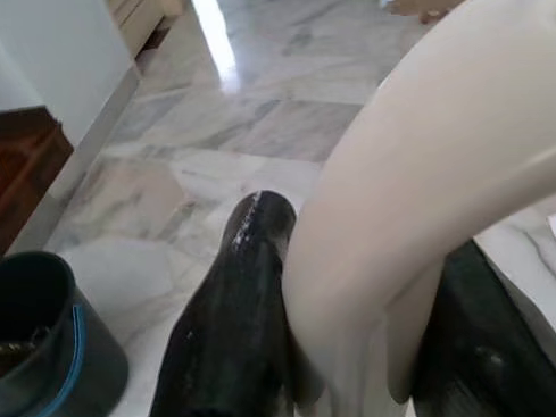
[request] Point 487,224 — depth (centimeters)? Tell me briefly.
[reply] 7.2 cm, roughly.
[request] Please give distance of point 138,328 from point 542,100. [centimeters] Tell me briefly.
[reply] Straight line: 101.1 cm.
[request] Work out how far point 113,349 is from the camera's viewpoint. [centimeters] Answer in a sentence.
[reply] The camera is 85.6 cm from point 113,349.
[request] Along the optical axis, what's the offset from point 19,265 to point 138,328 (centimeters)? Answer in a sentence.
[reply] I'd say 13.8 cm.
[request] More than 10 cm between the camera and point 542,100? Return a boolean.
[reply] false
[request] From this vantage point, how far off is point 99,415 (centimeters)? Tell me briefly.
[reply] Looks like 83.5 cm.
